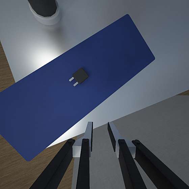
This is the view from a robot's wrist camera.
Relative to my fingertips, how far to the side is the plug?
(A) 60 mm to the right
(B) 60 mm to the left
B
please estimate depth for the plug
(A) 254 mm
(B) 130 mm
A
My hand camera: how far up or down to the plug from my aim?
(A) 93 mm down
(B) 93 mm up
B
